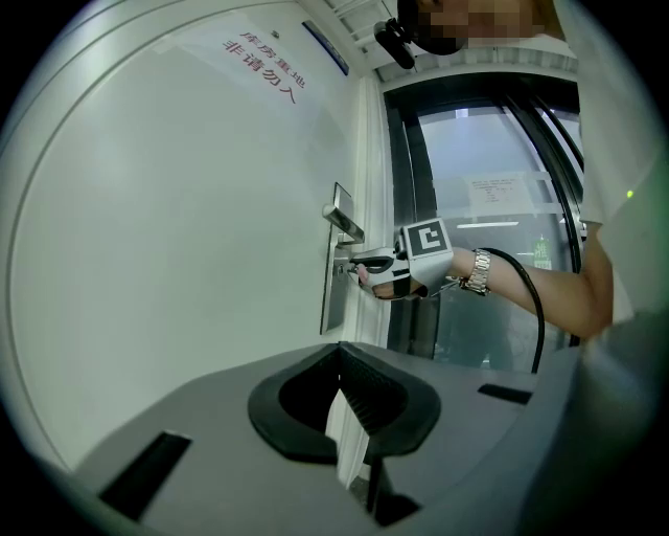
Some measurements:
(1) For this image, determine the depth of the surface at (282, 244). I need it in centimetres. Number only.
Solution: 23.0
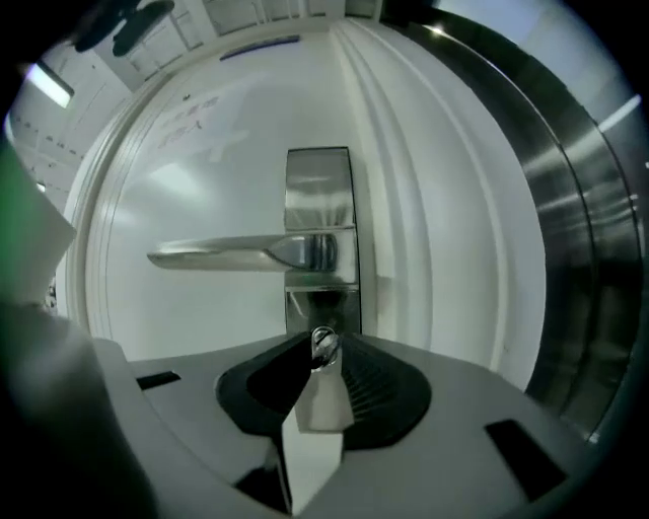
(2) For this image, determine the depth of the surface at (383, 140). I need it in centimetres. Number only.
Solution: 12.2
